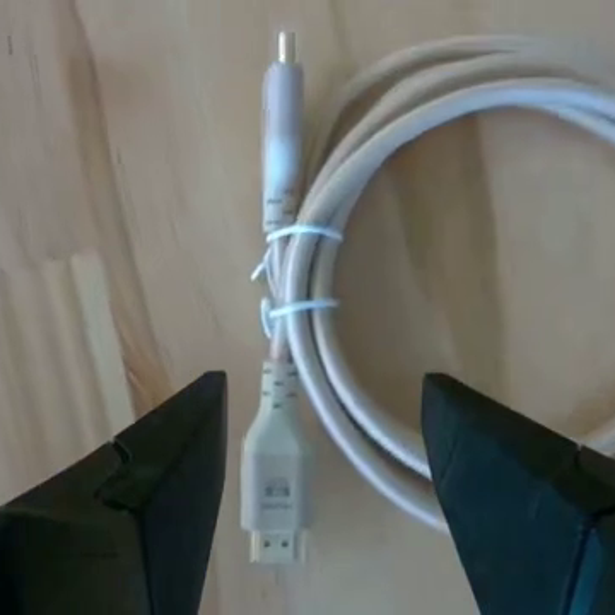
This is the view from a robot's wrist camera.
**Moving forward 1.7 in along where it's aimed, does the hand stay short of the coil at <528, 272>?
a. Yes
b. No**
a

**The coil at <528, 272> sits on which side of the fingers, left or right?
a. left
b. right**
b

